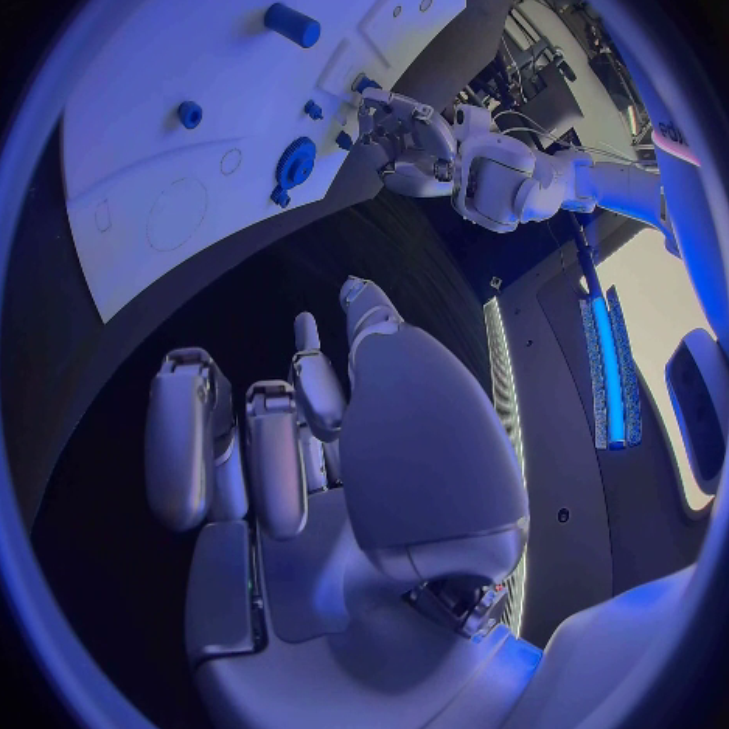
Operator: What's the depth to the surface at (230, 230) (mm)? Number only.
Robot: 211
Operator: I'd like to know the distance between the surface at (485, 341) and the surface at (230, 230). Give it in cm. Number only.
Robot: 244.5
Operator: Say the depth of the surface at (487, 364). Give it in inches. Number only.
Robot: 75.2
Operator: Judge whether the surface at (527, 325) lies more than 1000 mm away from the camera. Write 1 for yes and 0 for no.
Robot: 1
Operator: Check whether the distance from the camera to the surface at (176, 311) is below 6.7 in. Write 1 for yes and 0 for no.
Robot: 0
